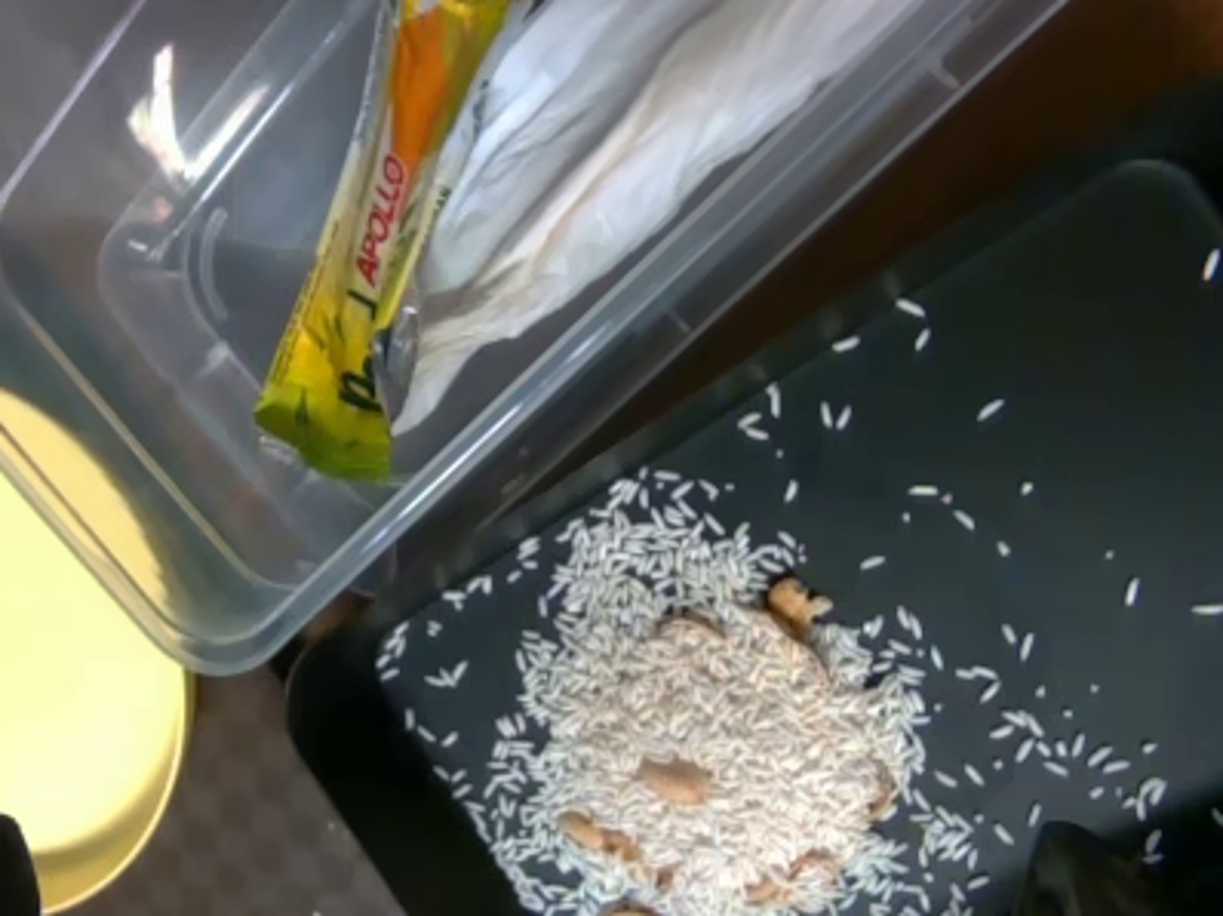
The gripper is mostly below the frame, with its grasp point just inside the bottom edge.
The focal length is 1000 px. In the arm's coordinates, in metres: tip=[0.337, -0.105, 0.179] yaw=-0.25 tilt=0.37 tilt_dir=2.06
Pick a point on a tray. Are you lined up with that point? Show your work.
Tray: pixel (1187, 379)
Spot straight below the gripper: (688, 566)
Error right in the image ~ 0.116 m
Error up in the image ~ 0.050 m
Image right, in the arm's axes = (cos(yaw), sin(yaw)) = (cos(-0.25), sin(-0.25)) = (0.969, -0.247)
Image up, in the arm's axes = (-sin(yaw), cos(yaw)) = (0.247, 0.969)
Move = error right * image right + error up * image up = 0.116 * (0.969, -0.247) + 0.050 * (0.247, 0.969) = (0.125, 0.020) m
New position = tip + move = (0.337, -0.105) + (0.125, 0.020) = (0.462, -0.085) m
Distance to move = sqrt(0.125**2 + 0.020**2) = 0.127 m
Lined up (within 0.02 m)? 0.127 >= 0.02, so no
